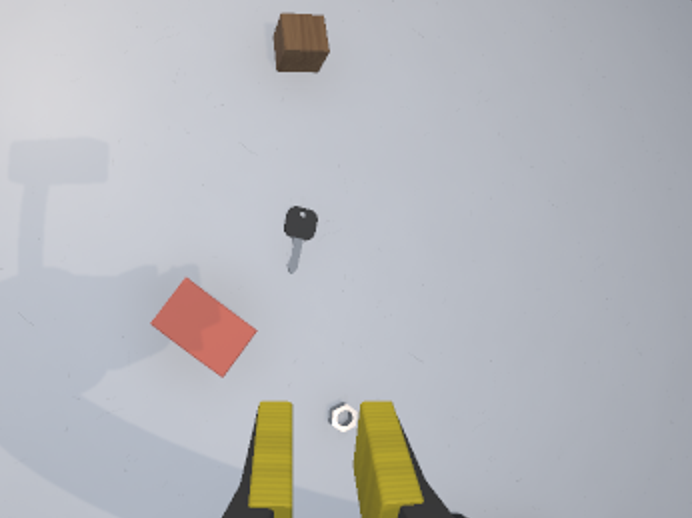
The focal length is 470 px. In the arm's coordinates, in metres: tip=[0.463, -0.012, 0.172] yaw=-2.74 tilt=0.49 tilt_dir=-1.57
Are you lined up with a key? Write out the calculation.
Key: at (299, 233)
Where the gripper would land: (243, 367)
Offset right in the picture ~ 0.032 m
Offset up in the picture ~ 0.084 m
Picture right, in the arm's axes = (cos(yaw), sin(yaw)) = (cos(-2.74), sin(-2.74)) = (-0.920, -0.391)
Picture up, in the arm's axes = (-sin(yaw), cos(yaw)) = (0.391, -0.920)
Move = offset right * picture right + offset up * picture up = 0.032 * (-0.920, -0.391) + 0.084 * (0.391, -0.920) = (0.003, -0.090) m
Goal = tip + move = (0.463, -0.012) + (0.003, -0.090) = (0.466, -0.102) m
Distance to move = sqrt(0.003**2 + (-0.090)**2) = 0.090 m
Lined up (within 0.02 m)? 0.090 >= 0.02, so no
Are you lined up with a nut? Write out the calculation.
Nut: at (345, 425)
Where the gripper would land: (243, 367)
Offset right in the picture ~ 0.065 m
Offset up in the picture ~ -0.037 m
Picture right, in the arm's axes = (cos(yaw), sin(yaw)) = (cos(-2.74), sin(-2.74)) = (-0.920, -0.391)
Picture up, in the arm's axes = (-sin(yaw), cos(yaw)) = (0.391, -0.920)
Move = offset right * picture right + offset up * picture up = 0.065 * (-0.920, -0.391) + (-0.037) * (0.391, -0.920) = (-0.074, 0.009) m
Goal = tip + move = (0.463, -0.012) + (-0.074, 0.009) = (0.389, -0.003) m
Distance to move = sqrt((-0.074)**2 + 0.009**2) = 0.075 m
Lined up (within 0.02 m)? 0.075 >= 0.02, so no
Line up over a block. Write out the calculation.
Block: at (203, 327)
Where the gripper would land: (243, 367)
Offset right in the picture ~ -0.027 m
Offset up in the picture ~ 0.024 m
Picture right, in the arm's axes = (cos(yaw), sin(yaw)) = (cos(-2.74), sin(-2.74)) = (-0.920, -0.391)
Picture up, in the arm's axes = (-sin(yaw), cos(yaw)) = (0.391, -0.920)
Move = offset right * picture right + offset up * picture up = -0.027 * (-0.920, -0.391) + 0.024 * (0.391, -0.920) = (0.034, -0.012) m
Goal = tip + move = (0.463, -0.012) + (0.034, -0.012) = (0.497, -0.024) m
Distance to move = sqrt(0.034**2 + (-0.012)**2) = 0.036 m
Already lined up (within 0.02 m)? 0.036 >= 0.02, so no
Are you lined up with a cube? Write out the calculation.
Cube: at (301, 43)
Where the gripper would land: (243, 367)
Offset right in the picture ~ 0.026 m
Offset up in the picture ~ 0.206 m
Picture right, in the arm's axes = (cos(yaw), sin(yaw)) = (cos(-2.74), sin(-2.74)) = (-0.920, -0.391)
Picture up, in the arm's axes = (-sin(yaw), cos(yaw)) = (0.391, -0.920)
Move = offset right * picture right + offset up * picture up = 0.026 * (-0.920, -0.391) + 0.206 * (0.391, -0.920) = (0.057, -0.200) m
Goal = tip + move = (0.463, -0.012) + (0.057, -0.200) = (0.520, -0.212) m
Distance to move = sqrt(0.057**2 + (-0.200)**2) = 0.208 m
Lined up (within 0.02 m)? 0.208 >= 0.02, so no
